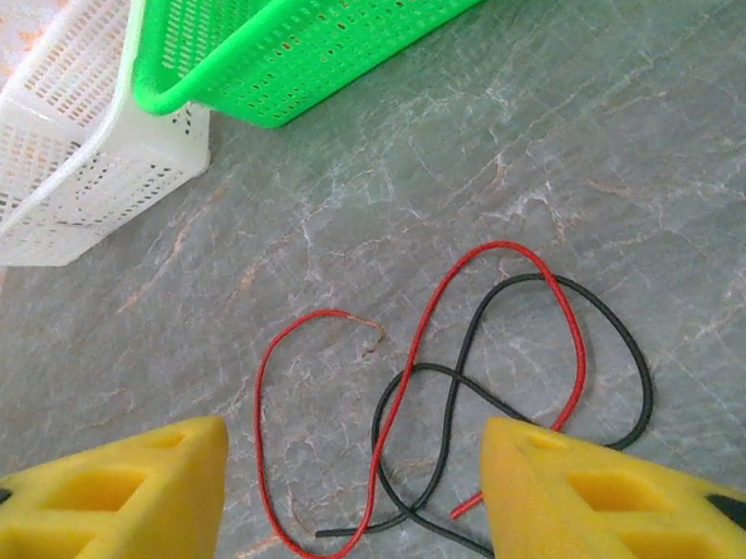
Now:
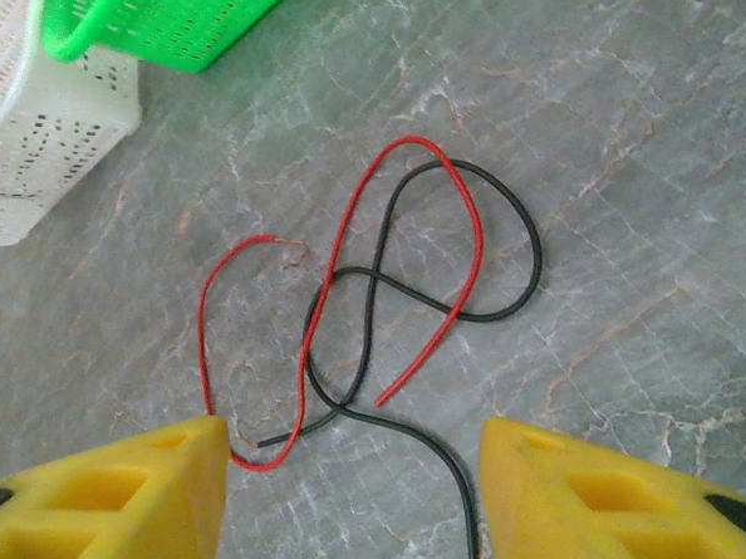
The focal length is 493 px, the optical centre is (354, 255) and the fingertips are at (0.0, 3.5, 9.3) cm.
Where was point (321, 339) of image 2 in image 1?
[392, 432]
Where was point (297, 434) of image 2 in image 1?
[361, 532]
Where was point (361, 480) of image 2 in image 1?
out of view
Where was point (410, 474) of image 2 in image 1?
out of view
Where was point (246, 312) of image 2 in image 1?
[310, 386]
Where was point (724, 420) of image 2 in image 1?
out of view
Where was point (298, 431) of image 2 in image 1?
[363, 530]
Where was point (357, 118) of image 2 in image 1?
[446, 207]
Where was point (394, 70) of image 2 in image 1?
[491, 166]
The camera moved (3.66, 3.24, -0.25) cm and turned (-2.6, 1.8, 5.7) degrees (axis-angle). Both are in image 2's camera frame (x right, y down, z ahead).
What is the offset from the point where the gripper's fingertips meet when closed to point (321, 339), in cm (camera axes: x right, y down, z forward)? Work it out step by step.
Same point in image 1: (392, 432)
Lens distortion: small
Corrected for the turn = (392, 432) rotated by (2.6, -1.8, -5.7) degrees = (392, 403)
Shift in x = 392 - 321 = 71 px
Pixels from centre = 392 - 354 = 38 px
Depth = (focal length * move right - pixels from centre * move ahead) / shift = (493 * 3.66 - 38 * (-0.25)) / 71 = (1804.38 - (-9.5)) / 71 = 1813.88 / 71 = 25.5 cm
Right of the camera = (x - centre x) * depth / focal length = (321 - 354) * 25.5 / 493 = -1.7 cm
Down from the camera = (y - centre y) * depth / focal length = (339 - 255) * 25.5 / 493 = 4.3 cm
From the fingertips = (right, down, depth) - fingertips = (-1.7, 4.3, 25.5) - (0.0, 3.5, 9.3) = (-1.7, 0.8, 16.2) cm
Between the fingers? no
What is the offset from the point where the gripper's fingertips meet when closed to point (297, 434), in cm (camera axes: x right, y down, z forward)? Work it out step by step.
Same point in image 1: (361, 532)
Lens distortion: small
Corrected for the turn = (361, 532) rotated by (2.6, -1.8, -5.7) degrees = (371, 502)
Shift in x = 371 - 297 = 74 px
Pixels from centre = 371 - 354 = 17 px
Depth = (focal length * move right - pixels from centre * move ahead) / shift = (493 * 3.66 - 17 * (-0.25)) / 74 = (1804.38 - (-4.25)) / 74 = 1808.63 / 74 = 24.4 cm
Right of the camera = (x - centre x) * depth / focal length = (297 - 354) * 24.4 / 493 = -2.8 cm
Down from the camera = (y - centre y) * depth / focal length = (434 - 255) * 24.4 / 493 = 8.9 cm
From the fingertips = (right, down, depth) - fingertips = (-2.8, 8.9, 24.4) - (0.0, 3.5, 9.3) = (-2.8, 5.4, 15.1) cm
Between the fingers? no
